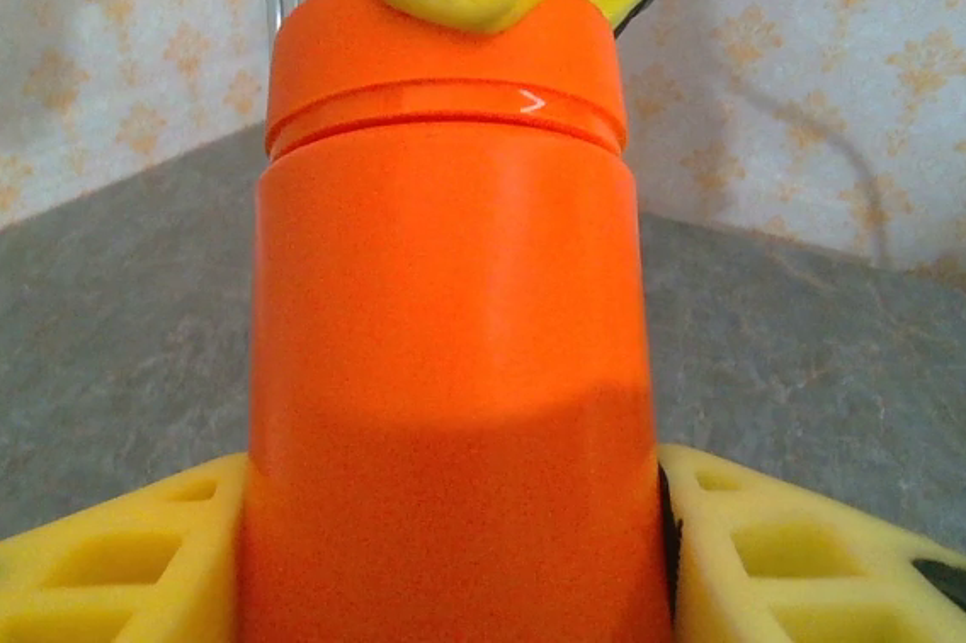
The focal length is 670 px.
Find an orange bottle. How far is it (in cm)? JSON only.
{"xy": [453, 485], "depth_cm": 6.3}
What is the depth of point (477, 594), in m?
0.062
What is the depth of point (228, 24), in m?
0.702
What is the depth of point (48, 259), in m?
0.489
